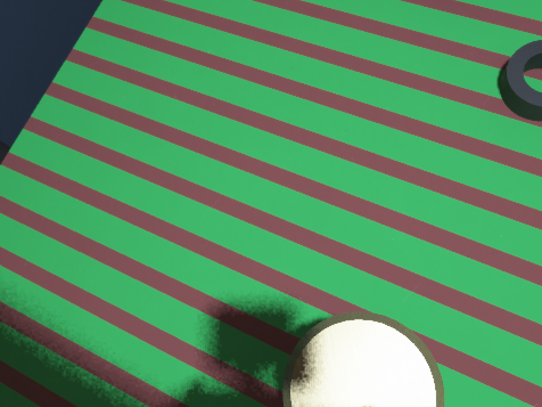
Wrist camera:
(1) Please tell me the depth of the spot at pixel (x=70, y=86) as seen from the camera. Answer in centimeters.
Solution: 43.2 centimeters from the camera.
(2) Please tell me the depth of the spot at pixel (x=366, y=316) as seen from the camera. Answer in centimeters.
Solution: 20.7 centimeters from the camera.
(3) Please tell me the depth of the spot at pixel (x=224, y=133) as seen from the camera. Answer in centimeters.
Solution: 38.8 centimeters from the camera.
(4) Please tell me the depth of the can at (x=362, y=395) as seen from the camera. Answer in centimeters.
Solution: 19.5 centimeters from the camera.
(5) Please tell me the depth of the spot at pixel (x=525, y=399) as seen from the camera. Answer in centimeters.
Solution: 28.9 centimeters from the camera.
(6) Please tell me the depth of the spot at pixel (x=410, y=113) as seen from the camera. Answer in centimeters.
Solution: 36.5 centimeters from the camera.
